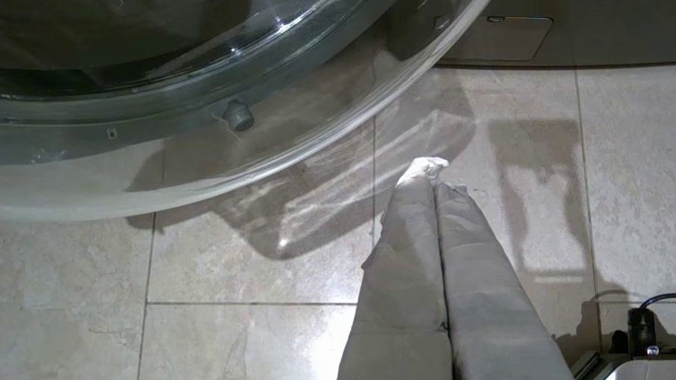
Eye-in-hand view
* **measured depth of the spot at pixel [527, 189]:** 722 mm
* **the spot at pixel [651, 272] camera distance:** 669 mm
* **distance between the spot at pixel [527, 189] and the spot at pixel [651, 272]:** 223 mm
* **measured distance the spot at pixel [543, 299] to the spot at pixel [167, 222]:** 578 mm
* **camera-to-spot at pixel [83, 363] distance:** 706 mm
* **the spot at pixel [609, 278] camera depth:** 673 mm
